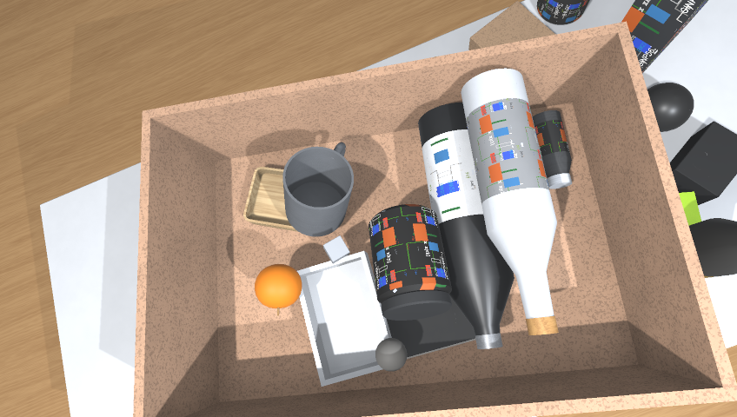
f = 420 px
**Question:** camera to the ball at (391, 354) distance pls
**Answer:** I'd estimate 50.9 cm.

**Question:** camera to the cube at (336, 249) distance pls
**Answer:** I'd estimate 55.7 cm.

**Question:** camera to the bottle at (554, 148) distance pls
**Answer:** I'd estimate 58.3 cm.

